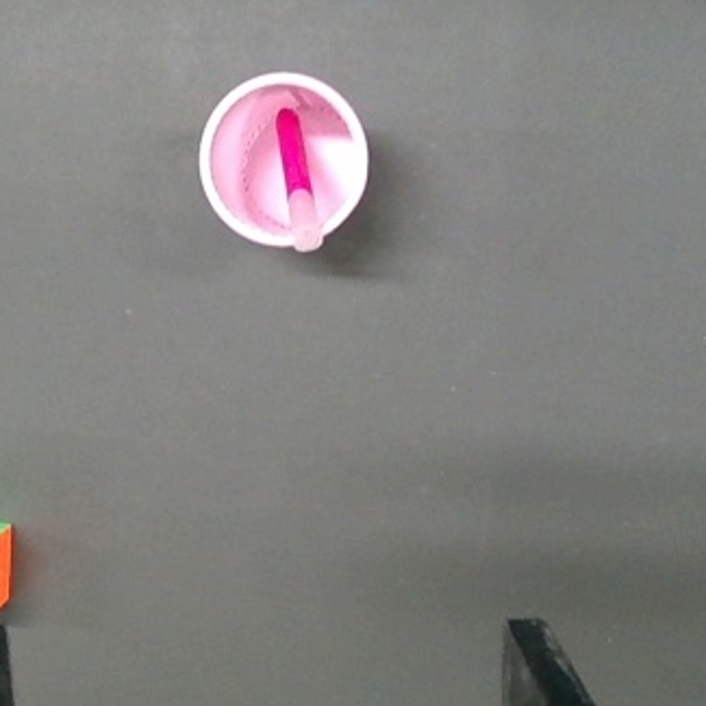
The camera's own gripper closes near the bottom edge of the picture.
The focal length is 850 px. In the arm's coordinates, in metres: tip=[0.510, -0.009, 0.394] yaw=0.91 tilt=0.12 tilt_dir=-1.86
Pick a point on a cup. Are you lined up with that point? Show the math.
Cup: at (246, 177)
Where the gripper would land: (367, 372)
Offset right in the picture ≈ -0.074 m
Offset up in the picture ≈ 0.128 m
Picture right, in the arm's axes = (cos(yaw), sin(yaw)) = (cos(0.91), sin(0.91)) = (0.614, 0.790)
Picture up, in the arm's axes = (-sin(yaw), cos(yaw)) = (-0.790, 0.614)
Move = offset right · picture right + offset up · picture up = -0.074 · (0.614, 0.790) + 0.128 · (-0.790, 0.614) = (-0.147, 0.020) m
New position = tip + move = (0.510, -0.009) + (-0.147, 0.020) = (0.363, 0.011) m
Distance to move = √((-0.147)² + 0.020²) = 0.148 m
Lined up (within 0.02 m)? 0.148 ≥ 0.02, so no
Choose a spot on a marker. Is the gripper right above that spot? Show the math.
Marker: at (292, 172)
Where the gripper would land: (367, 372)
Offset right in the picture ≈ -0.036 m
Offset up in the picture ≈ 0.125 m
Picture right, in the arm's axes = (cos(yaw), sin(yaw)) = (cos(0.91), sin(0.91)) = (0.614, 0.790)
Picture up, in the arm's axes = (-sin(yaw), cos(yaw)) = (-0.790, 0.614)
Move = offset right · picture right + offset up · picture up = -0.036 · (0.614, 0.790) + 0.125 · (-0.790, 0.614) = (-0.121, 0.048) m
New position = tip + move = (0.510, -0.009) + (-0.121, 0.048) = (0.389, 0.039) m
Distance to move = √((-0.121)² + 0.048²) = 0.130 m
Lined up (within 0.02 m)? 0.130 ≥ 0.02, so no
